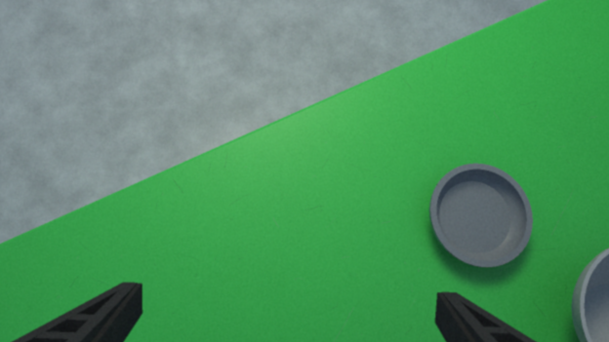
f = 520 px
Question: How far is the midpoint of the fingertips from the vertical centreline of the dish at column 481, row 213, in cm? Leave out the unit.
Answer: 14.6

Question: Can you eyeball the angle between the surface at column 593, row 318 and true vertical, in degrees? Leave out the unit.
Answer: 90

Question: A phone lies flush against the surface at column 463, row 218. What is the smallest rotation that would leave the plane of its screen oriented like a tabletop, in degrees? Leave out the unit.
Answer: 0

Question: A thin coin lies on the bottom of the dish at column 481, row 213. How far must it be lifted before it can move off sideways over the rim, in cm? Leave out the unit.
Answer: 1.0

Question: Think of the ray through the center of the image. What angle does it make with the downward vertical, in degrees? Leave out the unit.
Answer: 16

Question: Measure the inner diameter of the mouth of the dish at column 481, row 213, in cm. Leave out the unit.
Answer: 5.9

